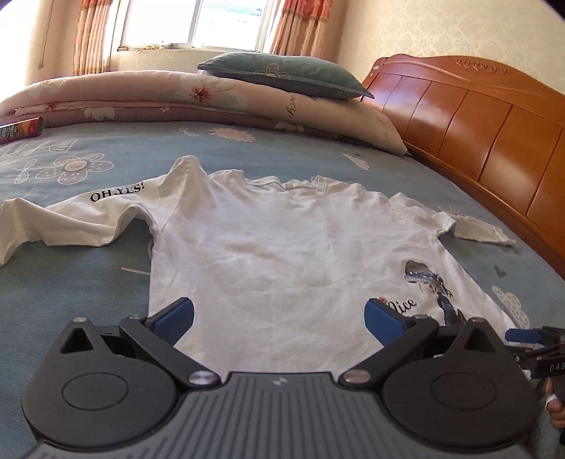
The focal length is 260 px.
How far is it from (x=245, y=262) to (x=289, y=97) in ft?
2.675

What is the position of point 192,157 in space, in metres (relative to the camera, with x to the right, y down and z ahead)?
(-0.138, -0.129, 0.389)

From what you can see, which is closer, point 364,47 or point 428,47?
point 428,47

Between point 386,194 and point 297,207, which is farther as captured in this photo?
point 386,194

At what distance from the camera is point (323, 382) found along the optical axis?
0.193ft

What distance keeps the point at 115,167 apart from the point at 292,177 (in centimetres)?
36.6

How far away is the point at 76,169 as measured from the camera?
1.290 feet

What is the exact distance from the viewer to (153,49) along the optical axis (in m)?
1.738

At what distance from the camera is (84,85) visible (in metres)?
0.640

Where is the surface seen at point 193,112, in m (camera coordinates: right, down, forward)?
(-0.306, -0.447, 0.822)

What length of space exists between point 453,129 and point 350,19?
1.844 metres

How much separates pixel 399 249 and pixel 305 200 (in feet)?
0.578

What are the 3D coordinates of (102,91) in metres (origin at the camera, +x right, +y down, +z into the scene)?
(-0.639, -0.531, 0.678)

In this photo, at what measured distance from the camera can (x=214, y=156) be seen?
0.551 meters

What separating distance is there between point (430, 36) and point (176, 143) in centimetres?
165.4

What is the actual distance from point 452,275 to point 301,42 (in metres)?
2.513

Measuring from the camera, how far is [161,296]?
0.215m

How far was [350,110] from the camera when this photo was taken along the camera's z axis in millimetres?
989

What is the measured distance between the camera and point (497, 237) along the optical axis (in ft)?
1.707

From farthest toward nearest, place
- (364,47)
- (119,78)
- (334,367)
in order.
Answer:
(364,47) → (119,78) → (334,367)

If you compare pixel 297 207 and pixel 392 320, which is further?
pixel 297 207

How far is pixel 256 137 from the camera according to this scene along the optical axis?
2.617ft

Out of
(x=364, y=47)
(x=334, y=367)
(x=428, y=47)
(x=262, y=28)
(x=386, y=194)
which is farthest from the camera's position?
(x=262, y=28)
